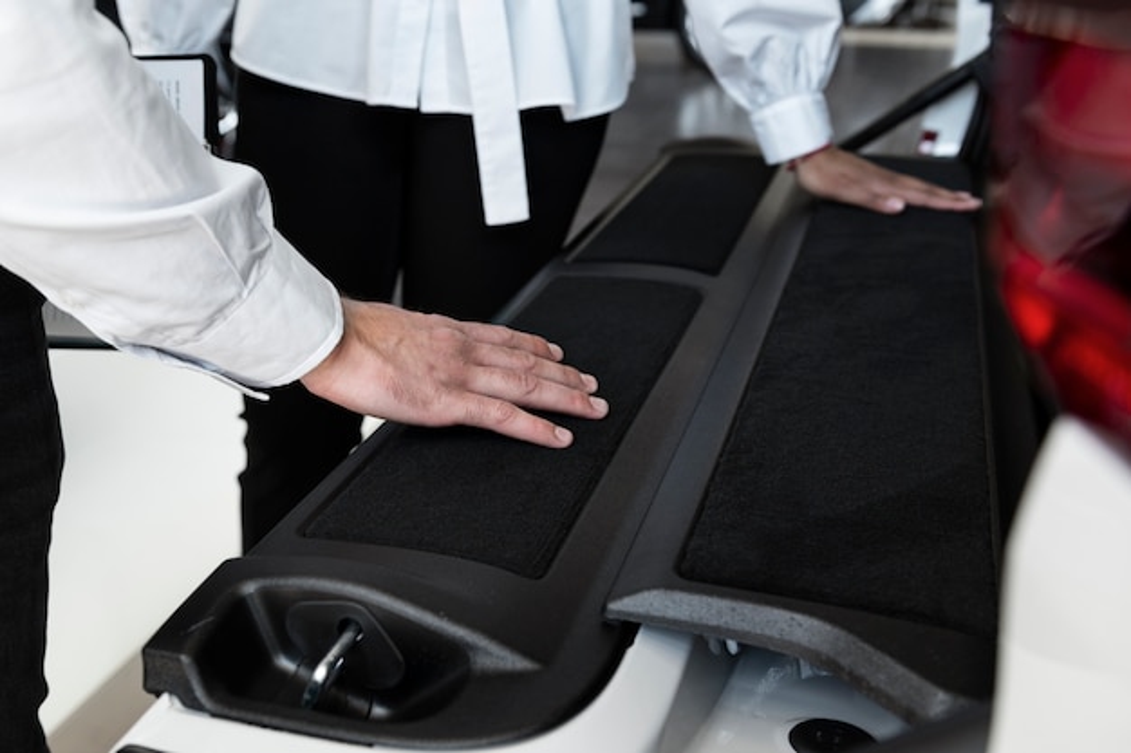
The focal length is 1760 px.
What's the distance from my viewpoint to the shirt cuff located at (271, 327)?
4 ft.
